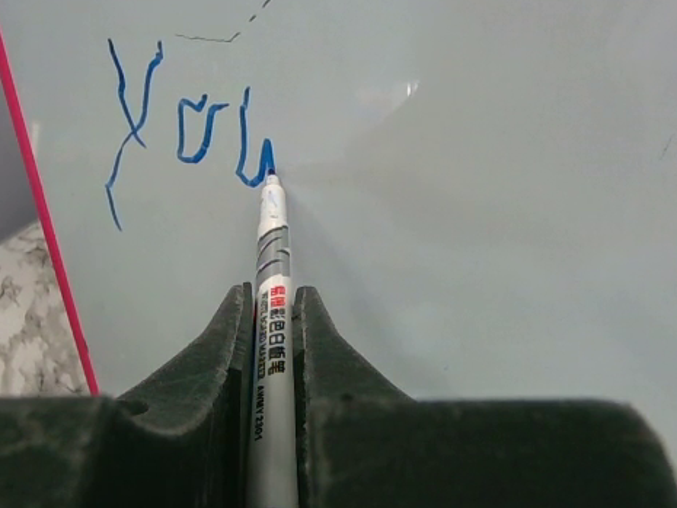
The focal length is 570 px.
Prompt: Is the white marker at (272, 312) further back in the scene than the spot at pixel (191, 294)? Write 1 for yes and 0 for no.
Response: 0

Prompt: So how much further back is the spot at pixel (133, 237) than the spot at pixel (404, 267), then in inches?
Response: about 1.4 inches

Prompt: Determine whether the spot at pixel (433, 83) is positioned at a distance of less than 4 inches from the camera. Write 1 for yes and 0 for no.
Response: 0

Prompt: Checking: how far is the spot at pixel (433, 83) from the spot at pixel (61, 2) in inches?
Response: about 5.3 inches

Prompt: The spot at pixel (222, 434) or the spot at pixel (61, 2), farther from camera?
Response: the spot at pixel (61, 2)

Prompt: Check: the spot at pixel (173, 162) nearer than 5 inches to camera? Write 1 for yes and 0 for no.
Response: 0

Prompt: How far does the white marker at (272, 312) sit from the spot at pixel (191, 294) in inches?
Response: about 4.6 inches

